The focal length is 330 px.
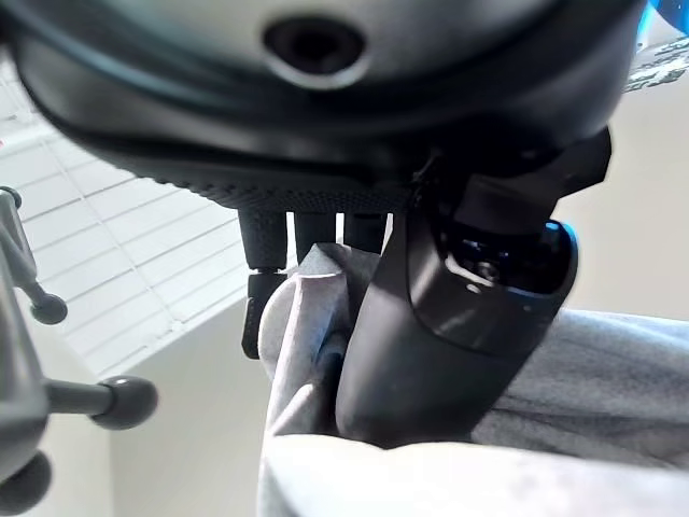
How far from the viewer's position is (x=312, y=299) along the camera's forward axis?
0.291 ft

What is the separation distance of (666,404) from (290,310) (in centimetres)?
10.2

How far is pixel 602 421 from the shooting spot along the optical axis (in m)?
0.09

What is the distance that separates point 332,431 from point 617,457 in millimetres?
71

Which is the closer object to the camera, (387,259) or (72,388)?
(387,259)

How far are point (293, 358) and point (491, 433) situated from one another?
54 mm

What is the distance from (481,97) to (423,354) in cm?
4.4

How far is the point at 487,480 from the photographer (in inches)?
2.37

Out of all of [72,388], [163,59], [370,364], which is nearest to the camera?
[163,59]

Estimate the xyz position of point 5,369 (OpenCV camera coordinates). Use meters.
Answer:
(-0.116, 0.032, 0.105)

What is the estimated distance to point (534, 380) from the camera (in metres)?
0.08

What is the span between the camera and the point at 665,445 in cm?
8.6

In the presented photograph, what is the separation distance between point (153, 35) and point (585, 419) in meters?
0.12

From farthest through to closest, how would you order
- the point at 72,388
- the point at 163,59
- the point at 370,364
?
the point at 72,388, the point at 370,364, the point at 163,59

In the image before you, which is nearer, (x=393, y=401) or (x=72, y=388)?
(x=393, y=401)

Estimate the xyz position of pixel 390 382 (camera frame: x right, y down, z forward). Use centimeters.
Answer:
(0.6, 2.3, 6.7)

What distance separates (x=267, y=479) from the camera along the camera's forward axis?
0.229ft

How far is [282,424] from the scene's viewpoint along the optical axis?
7.5 cm

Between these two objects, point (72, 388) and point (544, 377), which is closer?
point (544, 377)

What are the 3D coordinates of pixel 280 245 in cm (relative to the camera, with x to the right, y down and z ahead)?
(-3.3, -1.1, 13.4)

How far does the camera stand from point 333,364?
85 mm

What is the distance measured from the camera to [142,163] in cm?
6.0

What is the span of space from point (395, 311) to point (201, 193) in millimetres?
50
